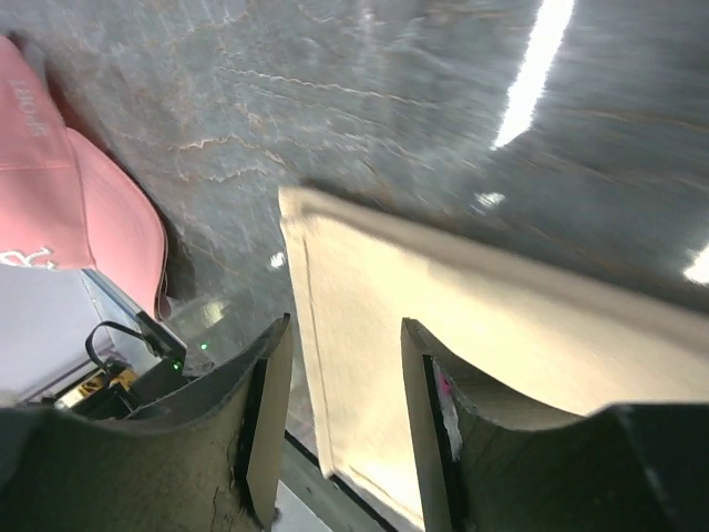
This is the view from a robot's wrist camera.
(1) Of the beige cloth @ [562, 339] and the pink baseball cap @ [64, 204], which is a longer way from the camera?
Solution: The pink baseball cap
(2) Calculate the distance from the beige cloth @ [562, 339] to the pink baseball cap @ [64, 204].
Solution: 37.2 centimeters
